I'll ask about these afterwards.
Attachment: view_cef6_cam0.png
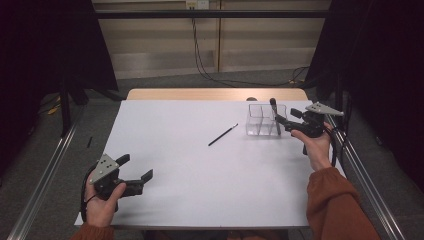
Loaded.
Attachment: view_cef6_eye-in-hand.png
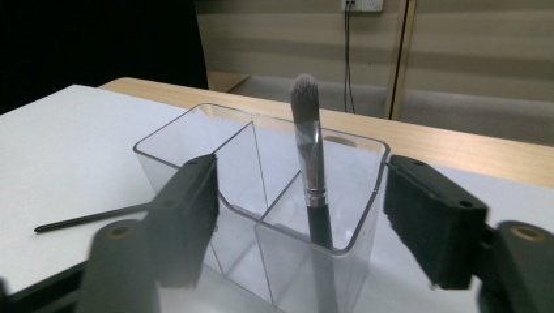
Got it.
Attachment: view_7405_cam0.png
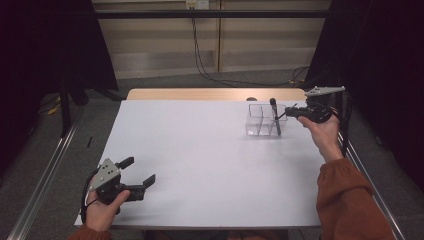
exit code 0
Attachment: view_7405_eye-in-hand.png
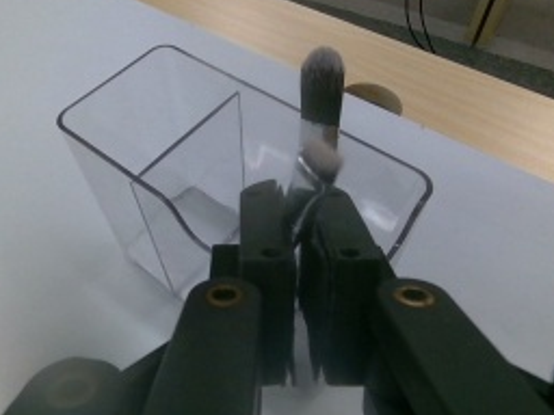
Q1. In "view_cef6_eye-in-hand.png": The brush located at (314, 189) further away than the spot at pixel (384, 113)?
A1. no

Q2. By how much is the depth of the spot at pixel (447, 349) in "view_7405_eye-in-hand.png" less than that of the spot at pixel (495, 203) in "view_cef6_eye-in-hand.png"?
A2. 16.3 cm

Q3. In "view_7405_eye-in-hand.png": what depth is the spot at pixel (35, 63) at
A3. 34.4 cm

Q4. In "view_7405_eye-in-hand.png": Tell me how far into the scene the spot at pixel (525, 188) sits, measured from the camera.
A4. 28.4 cm

